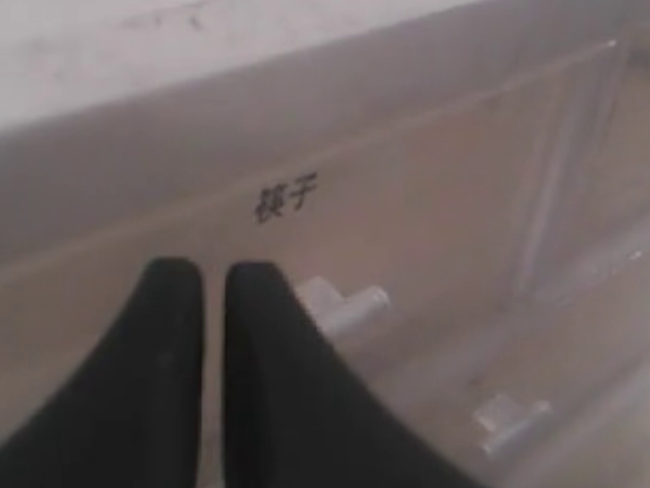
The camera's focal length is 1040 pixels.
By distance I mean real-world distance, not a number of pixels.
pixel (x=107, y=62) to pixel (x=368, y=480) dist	2 in
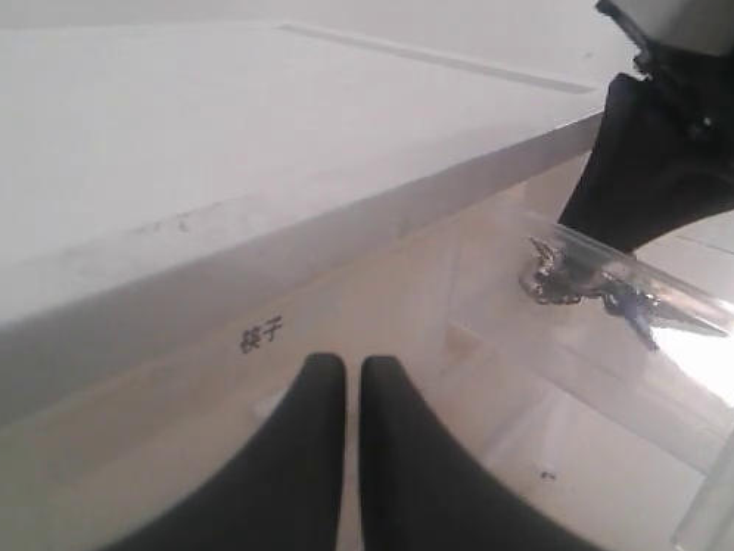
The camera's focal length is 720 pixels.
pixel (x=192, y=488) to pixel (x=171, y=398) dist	1 in
